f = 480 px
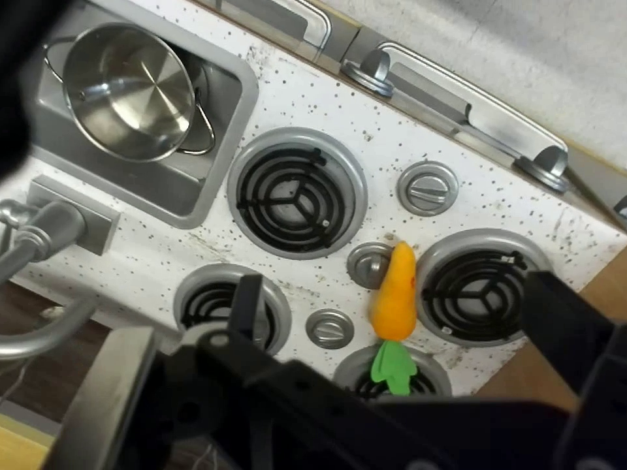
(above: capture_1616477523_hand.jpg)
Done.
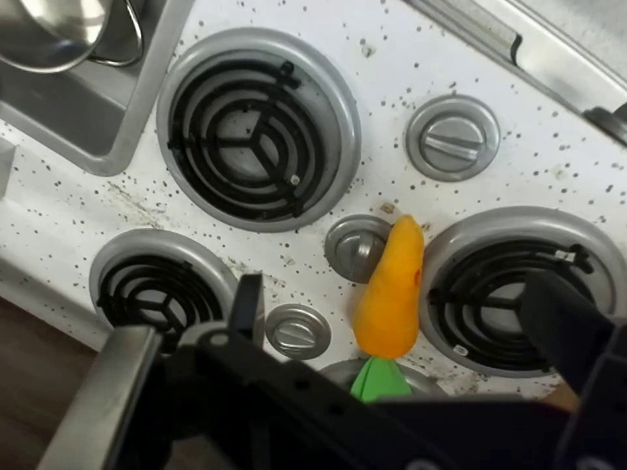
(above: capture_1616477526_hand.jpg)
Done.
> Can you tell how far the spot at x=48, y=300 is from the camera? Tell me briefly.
The spot at x=48, y=300 sits about 42.4 centimeters away.
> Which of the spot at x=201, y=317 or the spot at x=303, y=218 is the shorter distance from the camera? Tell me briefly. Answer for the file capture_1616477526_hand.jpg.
Going with the spot at x=303, y=218.
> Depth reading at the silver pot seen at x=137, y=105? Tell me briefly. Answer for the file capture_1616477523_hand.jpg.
It's 46.1 centimeters away.
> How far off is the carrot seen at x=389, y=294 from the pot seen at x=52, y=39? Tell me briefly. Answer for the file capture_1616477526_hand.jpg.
About 28.0 centimeters, straight-line.
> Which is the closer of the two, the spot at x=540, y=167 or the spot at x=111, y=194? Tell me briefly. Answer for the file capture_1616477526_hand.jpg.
The spot at x=540, y=167.
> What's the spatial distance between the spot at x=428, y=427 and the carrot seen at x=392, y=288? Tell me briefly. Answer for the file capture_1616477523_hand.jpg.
Estimated: 36.4 centimeters.
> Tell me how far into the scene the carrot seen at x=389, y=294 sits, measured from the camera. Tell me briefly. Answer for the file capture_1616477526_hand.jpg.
30.3 centimeters or so.
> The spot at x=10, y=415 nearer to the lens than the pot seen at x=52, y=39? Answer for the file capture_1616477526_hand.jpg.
No.
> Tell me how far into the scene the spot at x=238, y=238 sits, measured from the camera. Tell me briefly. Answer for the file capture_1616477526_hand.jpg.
It's roughly 35.3 centimeters from the lens.
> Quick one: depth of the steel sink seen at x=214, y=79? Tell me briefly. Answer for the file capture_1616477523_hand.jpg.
I'd estimate 43.2 centimeters.
